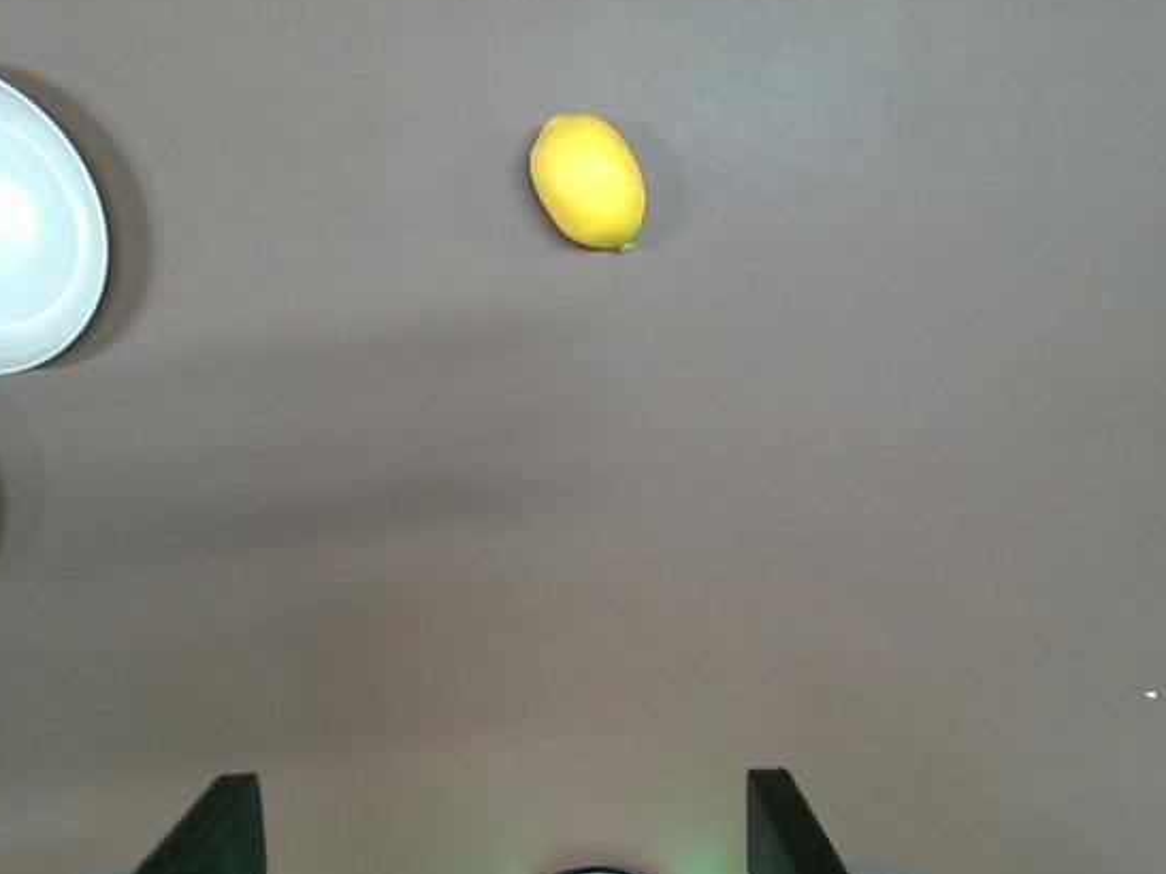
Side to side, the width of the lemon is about 6.3 cm.
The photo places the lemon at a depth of 49.6 cm.
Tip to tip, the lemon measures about 9.1 cm.
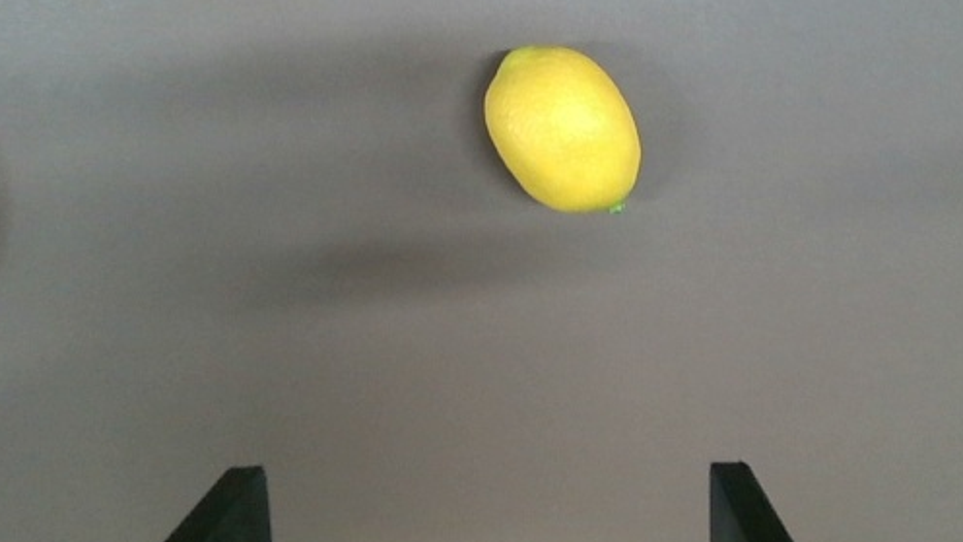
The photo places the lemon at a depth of 33.3 cm.
